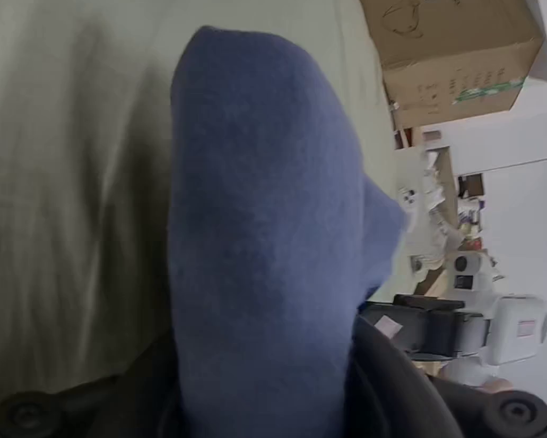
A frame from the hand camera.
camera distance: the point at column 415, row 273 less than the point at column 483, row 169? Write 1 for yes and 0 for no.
1
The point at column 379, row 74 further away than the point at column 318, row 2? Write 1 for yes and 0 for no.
1
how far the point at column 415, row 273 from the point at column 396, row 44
About 24.7 inches.
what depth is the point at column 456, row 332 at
About 7.7 inches.
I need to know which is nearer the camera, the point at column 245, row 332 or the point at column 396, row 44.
The point at column 245, row 332.
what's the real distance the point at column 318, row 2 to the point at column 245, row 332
About 12.4 inches.
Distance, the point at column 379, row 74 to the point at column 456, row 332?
About 25.1 inches.
